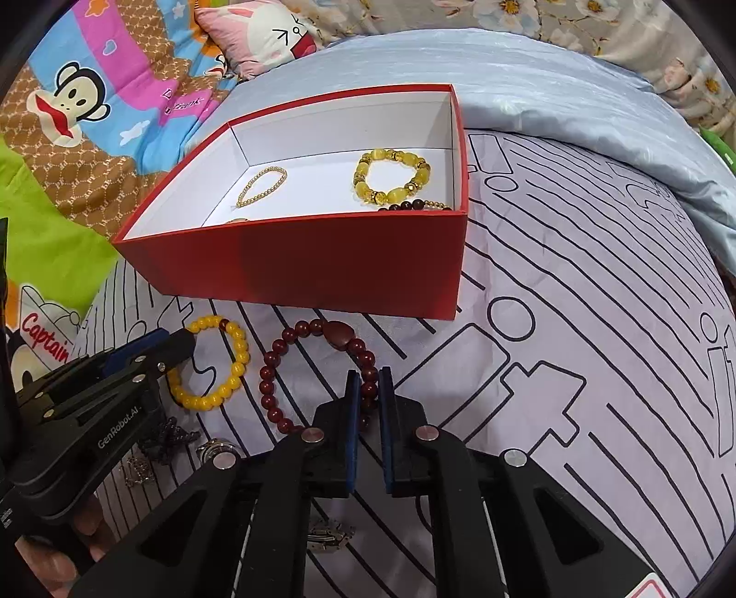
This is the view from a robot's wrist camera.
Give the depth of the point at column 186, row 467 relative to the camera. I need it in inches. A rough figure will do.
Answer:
That's 5 inches.
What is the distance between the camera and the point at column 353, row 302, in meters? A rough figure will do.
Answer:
I'd estimate 0.14 meters.
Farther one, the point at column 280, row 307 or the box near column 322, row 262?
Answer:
The point at column 280, row 307 lies farther out.
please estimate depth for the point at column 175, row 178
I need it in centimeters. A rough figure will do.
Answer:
It's roughly 19 centimeters from the lens.
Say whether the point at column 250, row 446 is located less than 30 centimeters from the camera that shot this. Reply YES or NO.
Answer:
YES
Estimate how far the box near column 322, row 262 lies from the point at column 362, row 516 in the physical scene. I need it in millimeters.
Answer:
Approximately 110 millimeters.
